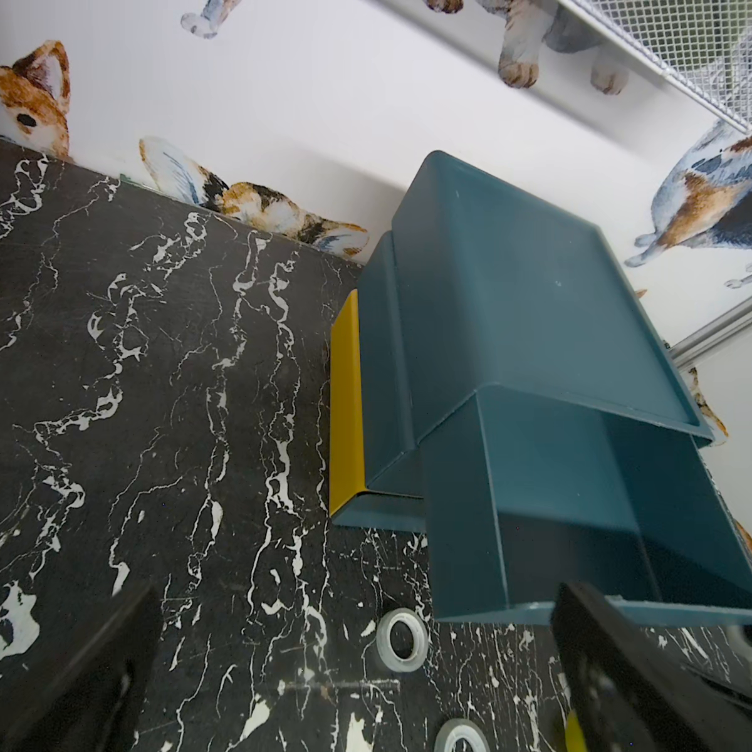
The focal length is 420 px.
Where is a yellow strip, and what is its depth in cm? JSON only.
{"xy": [346, 481], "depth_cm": 34.9}
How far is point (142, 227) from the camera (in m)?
0.456
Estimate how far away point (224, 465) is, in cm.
35.9
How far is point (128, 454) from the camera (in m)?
0.333
